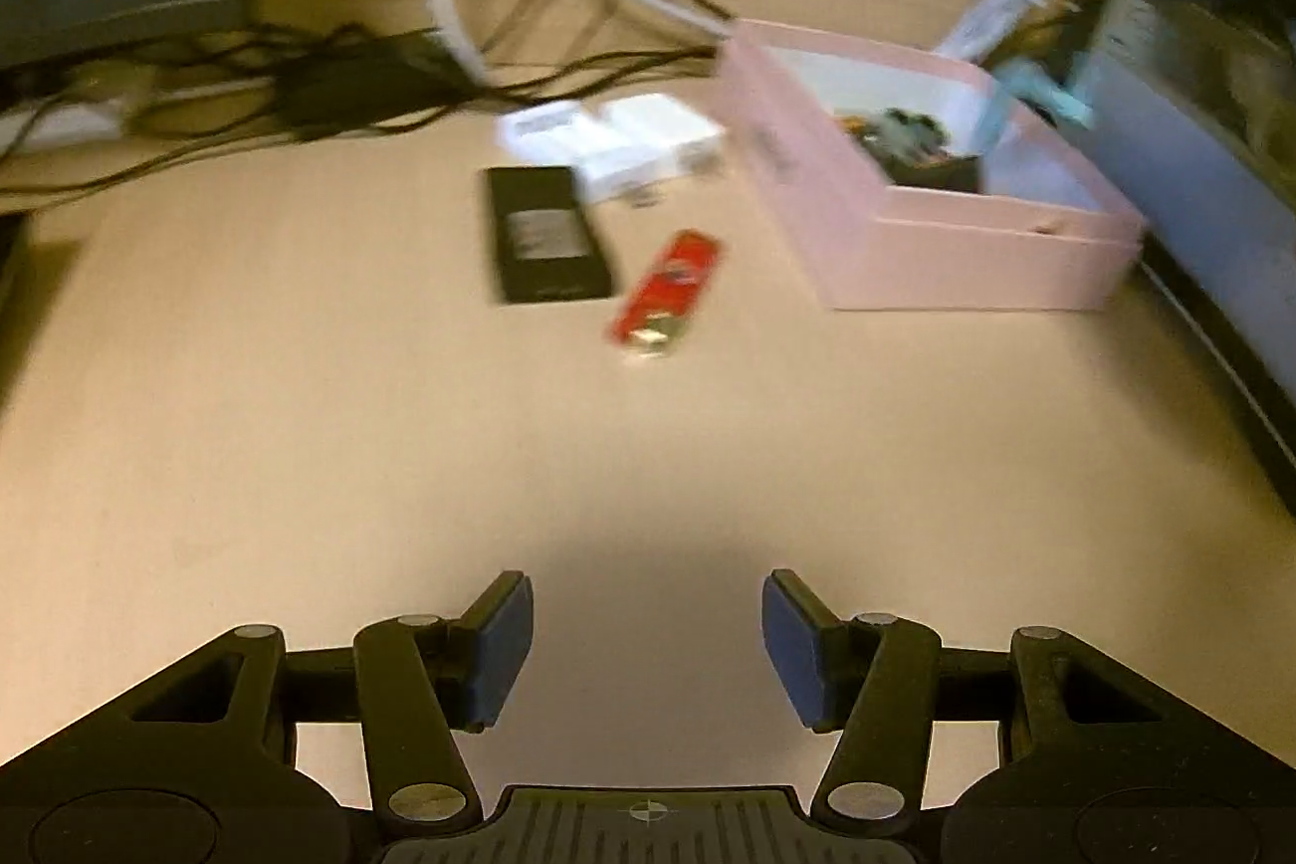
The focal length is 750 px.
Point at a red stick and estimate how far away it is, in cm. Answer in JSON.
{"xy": [667, 291], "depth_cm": 30.9}
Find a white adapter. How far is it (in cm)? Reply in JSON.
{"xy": [624, 142], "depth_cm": 37.6}
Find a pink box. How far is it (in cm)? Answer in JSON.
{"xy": [961, 226], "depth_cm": 30.9}
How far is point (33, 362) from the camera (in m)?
0.23
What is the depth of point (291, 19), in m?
0.38
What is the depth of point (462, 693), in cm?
9.3
